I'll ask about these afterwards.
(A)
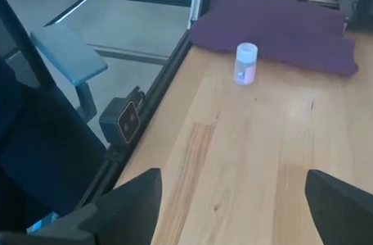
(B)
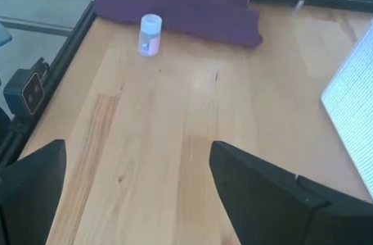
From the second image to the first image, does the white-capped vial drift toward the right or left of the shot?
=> right
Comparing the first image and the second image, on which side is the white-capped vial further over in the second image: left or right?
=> left
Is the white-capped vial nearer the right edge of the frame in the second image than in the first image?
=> no
